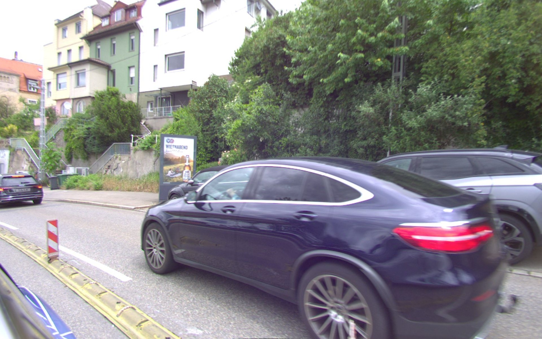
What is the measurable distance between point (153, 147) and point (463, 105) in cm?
1672

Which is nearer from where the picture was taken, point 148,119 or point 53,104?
point 148,119

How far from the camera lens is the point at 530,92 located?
621 cm

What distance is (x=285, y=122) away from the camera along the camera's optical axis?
993 cm

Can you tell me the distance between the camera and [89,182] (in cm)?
1909

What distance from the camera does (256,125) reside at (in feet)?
31.0

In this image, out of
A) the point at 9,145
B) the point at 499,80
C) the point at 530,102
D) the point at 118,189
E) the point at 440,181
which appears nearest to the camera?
the point at 440,181

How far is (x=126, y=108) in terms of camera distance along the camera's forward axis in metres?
21.7

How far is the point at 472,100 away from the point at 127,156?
22.1 m

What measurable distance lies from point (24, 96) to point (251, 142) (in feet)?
199

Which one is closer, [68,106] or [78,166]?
[78,166]

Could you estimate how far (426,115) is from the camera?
657 centimetres

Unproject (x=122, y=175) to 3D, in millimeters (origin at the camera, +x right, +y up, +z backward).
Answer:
(-10158, -474, -19780)

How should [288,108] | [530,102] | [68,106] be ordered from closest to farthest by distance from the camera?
[530,102], [288,108], [68,106]

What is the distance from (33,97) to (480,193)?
68183 millimetres

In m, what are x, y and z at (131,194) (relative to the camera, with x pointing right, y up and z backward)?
(-7.03, -1.30, -14.58)

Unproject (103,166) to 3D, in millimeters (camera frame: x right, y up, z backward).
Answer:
(-13614, 172, -23529)

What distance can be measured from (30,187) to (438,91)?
15.1 m

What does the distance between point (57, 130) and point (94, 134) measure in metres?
12.1

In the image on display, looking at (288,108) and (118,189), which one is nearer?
(288,108)

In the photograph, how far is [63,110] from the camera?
32.8m

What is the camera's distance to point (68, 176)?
69.3 ft

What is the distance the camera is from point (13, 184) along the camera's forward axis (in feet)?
37.3
